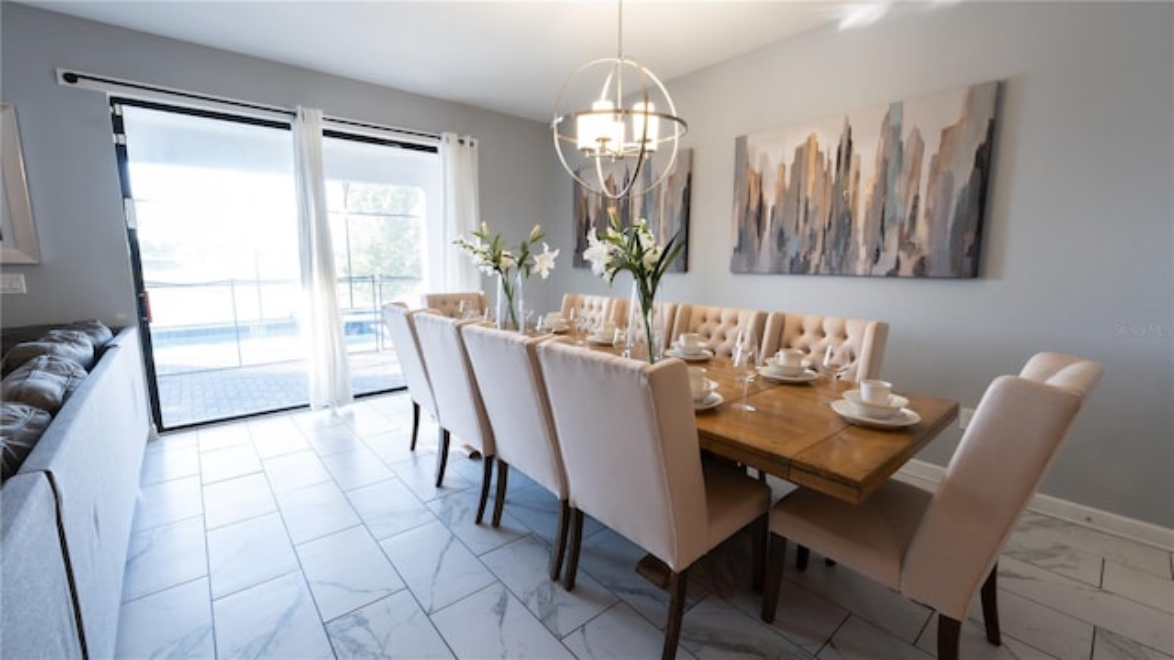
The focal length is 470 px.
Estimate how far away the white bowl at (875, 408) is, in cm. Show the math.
Endpoints: (843, 398), (908, 404)
Actual size ≈ 20.8 cm
Size in pixels = √((908 − 843)² + (404 − 398)²) = 65 px
Depth = focal length × actual size / size in pixels = 470 × 20.8 / 65 = 150.4 cm
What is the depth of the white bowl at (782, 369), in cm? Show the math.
Endpoints: (762, 366), (806, 370)
Actual size ≈ 18.8 cm
Size in pixels = √((806 − 762)² + (370 − 366)²) = 44 px
Depth = focal length × actual size / size in pixels = 470 × 18.8 / 44 = 200.8 cm
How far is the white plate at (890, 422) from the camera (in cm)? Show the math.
Endpoints: (830, 408), (920, 420)
Actual size ≈ 28.9 cm
Size in pixels = √((920 − 830)² + (420 − 408)²) = 91 px
Depth = focal length × actual size / size in pixels = 470 × 28.9 / 91 = 149.3 cm
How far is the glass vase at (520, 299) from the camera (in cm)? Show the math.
Endpoints: (519, 271), (520, 334)
Actual size ≈ 34.5 cm
Size in pixels = √((520 − 519)² + (334 − 271)²) = 63 px
Depth = focal length × actual size / size in pixels = 470 × 34.5 / 63 = 257.4 cm
